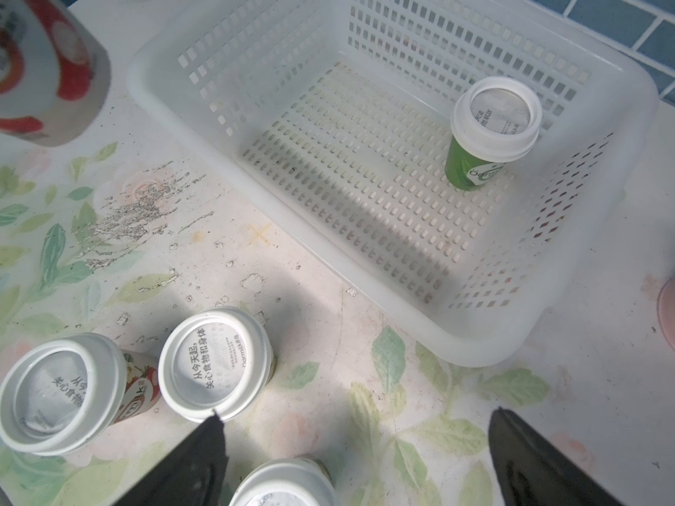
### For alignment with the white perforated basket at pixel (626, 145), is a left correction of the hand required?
no

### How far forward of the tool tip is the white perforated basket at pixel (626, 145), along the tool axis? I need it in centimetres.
15.0 cm

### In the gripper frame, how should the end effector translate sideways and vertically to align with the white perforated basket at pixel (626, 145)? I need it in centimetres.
right 18.9 cm, up 6.7 cm

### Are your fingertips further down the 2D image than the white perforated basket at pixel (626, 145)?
yes

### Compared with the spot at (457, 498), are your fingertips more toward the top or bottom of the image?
top

